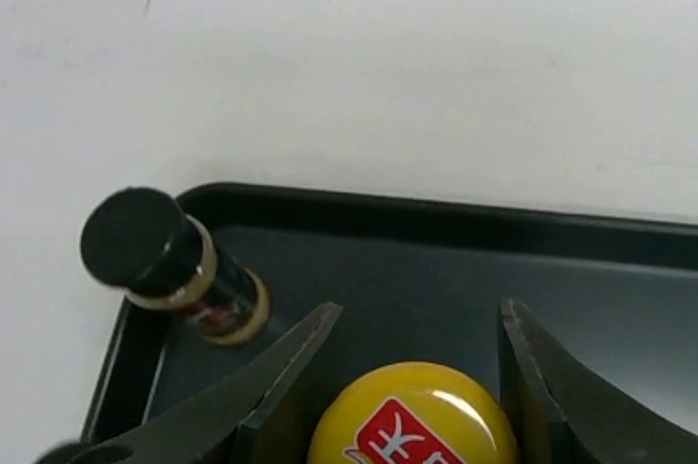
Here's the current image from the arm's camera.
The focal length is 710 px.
(1) What width must the gripper clear to close on the bottle at pixel (141, 247)?
Solution: ~0.037 metres
(2) Camera distance of the bottle at pixel (141, 247)?
Solution: ~0.260 metres
